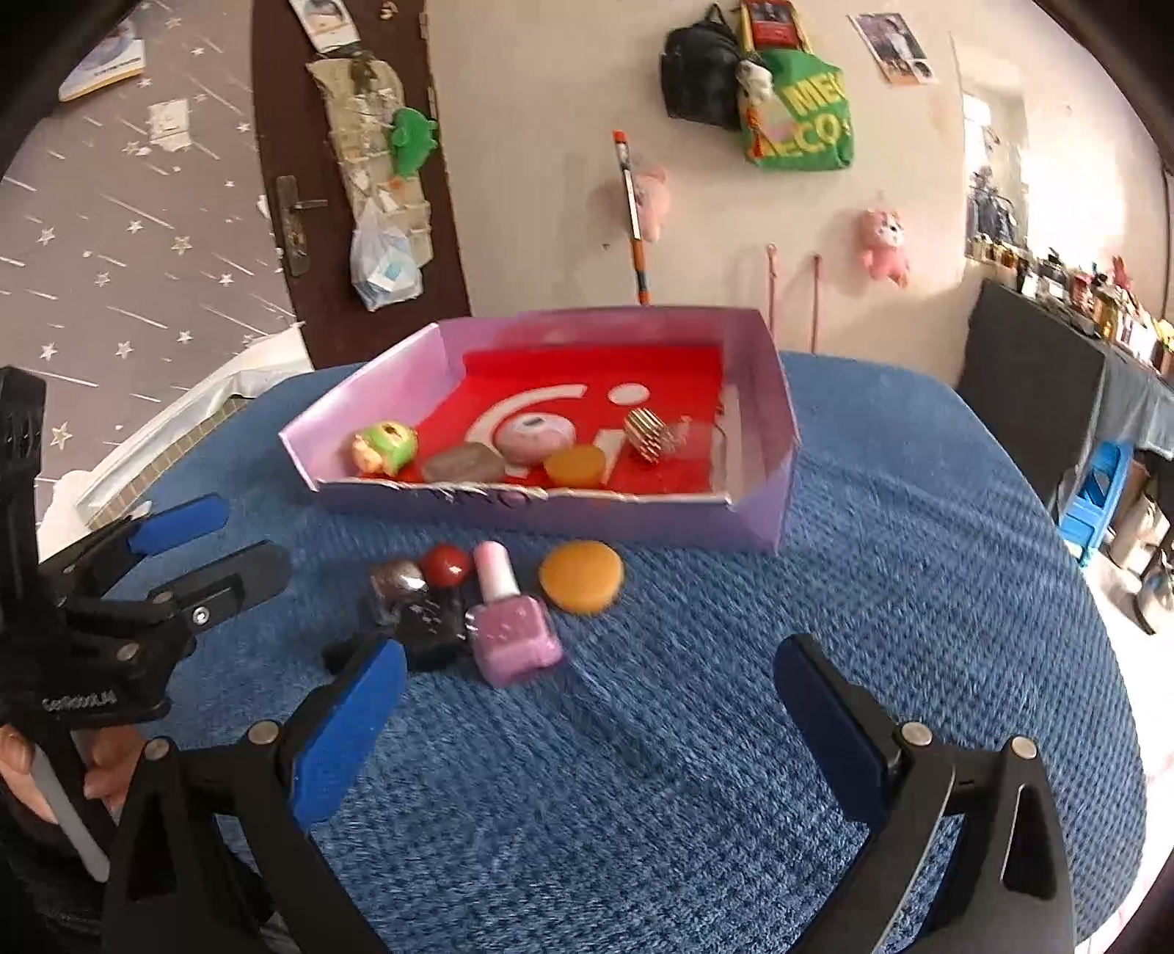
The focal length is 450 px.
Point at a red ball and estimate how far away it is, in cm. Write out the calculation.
Location: (445, 563)
Edges: (424, 580), (467, 554)
Size in pixels = √((467 - 424)² + (580 - 554)²) = 50 px
Actual size ≈ 2.5 cm
Depth = focal length × actual size / size in pixels = 450 × 2.5 / 50 = 22.5 cm
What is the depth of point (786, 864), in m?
0.105
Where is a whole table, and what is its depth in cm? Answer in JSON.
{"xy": [916, 587], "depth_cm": 18.3}
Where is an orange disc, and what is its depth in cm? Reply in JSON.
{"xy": [580, 577], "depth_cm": 20.2}
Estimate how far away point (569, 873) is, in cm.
11.5
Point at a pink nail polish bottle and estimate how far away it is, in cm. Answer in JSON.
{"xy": [507, 624], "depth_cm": 18.2}
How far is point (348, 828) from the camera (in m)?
0.126
